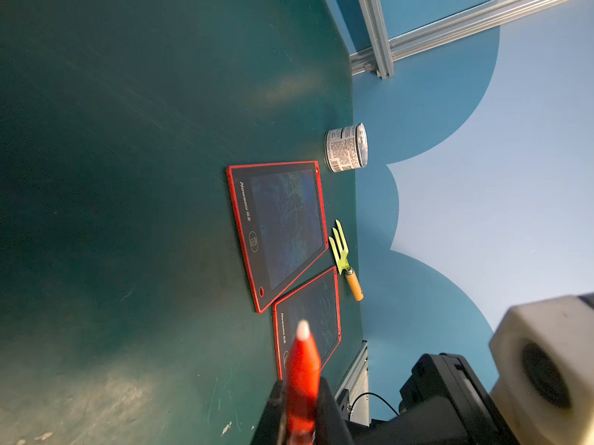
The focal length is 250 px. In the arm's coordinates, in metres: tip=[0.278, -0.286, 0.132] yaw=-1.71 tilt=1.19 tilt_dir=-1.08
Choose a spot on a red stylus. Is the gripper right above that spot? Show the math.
Red stylus: pixel (303, 362)
Where the gripper would land: (302, 384)
Gap right in the picture: about -0.014 m
Gap up in the picture: about 0.011 m
Picture right, in the arm's axes = (cos(yaw), sin(yaw)) = (cos(-1.71), sin(-1.71)) = (-0.139, -0.990)
Picture up, in the arm's axes = (-sin(yaw), cos(yaw)) = (0.990, -0.139)
Move = gap right * picture right + gap up * picture up = -0.014 * (-0.139, -0.990) + 0.011 * (0.990, -0.139) = (0.013, 0.012) m
Target = tip + move = (0.278, -0.286) + (0.013, 0.012) = (0.291, -0.274) m
Distance to move = sqrt(0.013^2 + 0.012^2) = 0.018 m
Lined up (within 0.02 m)? 0.018 < 0.02, so yes
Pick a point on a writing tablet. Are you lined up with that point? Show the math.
Writing tablet: pixel (275, 192)
Where the gripper would land: (302, 384)
Gap right in the picture: about 0.153 m (measured parallel to the ground, though from here the point appears left of the landing spot)
Gap up in the picture: about 0.125 m
Picture right, in the arm's axes = (cos(yaw), sin(yaw)) = (cos(-1.71), sin(-1.71)) = (-0.139, -0.990)
Picture up, in the arm's axes = (-sin(yaw), cos(yaw)) = (0.990, -0.139)
Move = gap right * picture right + gap up * picture up = 0.153 * (-0.139, -0.990) + 0.125 * (0.990, -0.139) = (0.102, -0.169) m
Target = tip + move = (0.278, -0.286) + (0.102, -0.169) = (0.380, -0.455) m
Distance to move = sqrt(0.102^2 + (-0.169)^2) = 0.197 m
Lined up (within 0.02 m)? 0.197 >= 0.02, so no
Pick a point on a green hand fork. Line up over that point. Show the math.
Green hand fork: pixel (340, 249)
Where the gripper would land: (302, 384)
Gap right in the picture: about 0.390 m
Gap up in the picture: about 0.078 m
Picture right, in the arm's axes = (cos(yaw), sin(yaw)) = (cos(-1.71), sin(-1.71)) = (-0.139, -0.990)
Picture up, in the arm's axes = (-sin(yaw), cos(yaw)) = (0.990, -0.139)
Move = gap right * picture right + gap up * picture up = 0.390 * (-0.139, -0.990) + 0.078 * (0.990, -0.139) = (0.023, -0.397) m
Target = tip + move = (0.278, -0.286) + (0.023, -0.397) = (0.301, -0.683) m
Distance to move = sqrt(0.023^2 + (-0.397)^2) = 0.398 m
Lined up already (within 0.02 m)? 0.398 >= 0.02, so no
